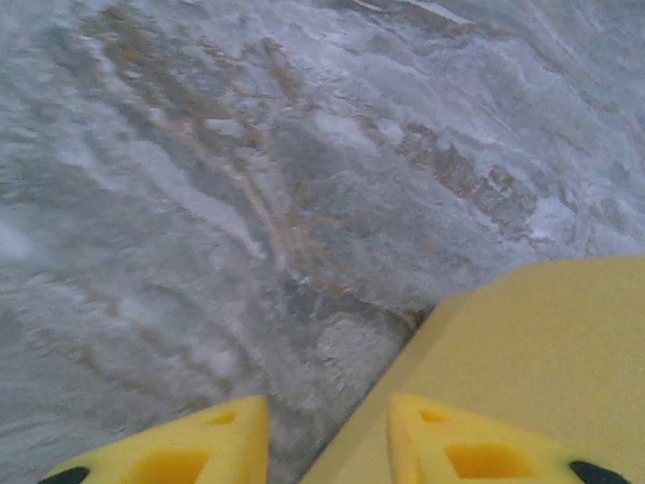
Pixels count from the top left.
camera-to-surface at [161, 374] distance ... 6.8 inches.
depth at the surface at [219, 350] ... 7.3 inches.
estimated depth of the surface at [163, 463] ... 2.8 inches.
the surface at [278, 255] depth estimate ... 8.0 inches.
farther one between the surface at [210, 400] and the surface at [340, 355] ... The surface at [340, 355].
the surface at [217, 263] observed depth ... 7.4 inches.
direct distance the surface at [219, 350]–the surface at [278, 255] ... 1.9 inches.
